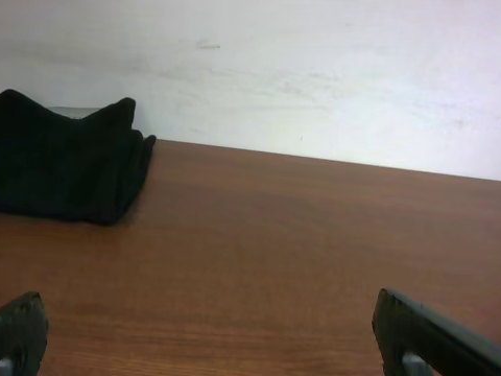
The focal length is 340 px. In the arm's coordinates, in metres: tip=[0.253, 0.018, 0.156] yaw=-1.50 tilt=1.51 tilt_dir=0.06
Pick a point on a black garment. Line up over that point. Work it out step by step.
Black garment: pixel (18, 160)
Spot straight below the gripper: below the image
Error right in the image ≈ -0.244 m
Error up in the image ≈ 0.343 m
Image right, in the arm's axes = (cos(yaw), sin(yaw)) = (cos(-1.50), sin(-1.50)) = (0.071, -0.997)
Image up, in the arm's axes = (-sin(yaw), cos(yaw)) = (0.997, 0.071)
Move = error right × image right + error up × image up = -0.244 × (0.071, -0.997) + 0.343 × (0.997, 0.071) = (0.325, 0.268) m
Target = tip + move = (0.253, 0.018) + (0.325, 0.268) = (0.578, 0.286) m
Distance to move = √(0.325² + 0.268²) = 0.421 m
Already lined up (within 0.02 m)? 0.421 ≥ 0.02, so no
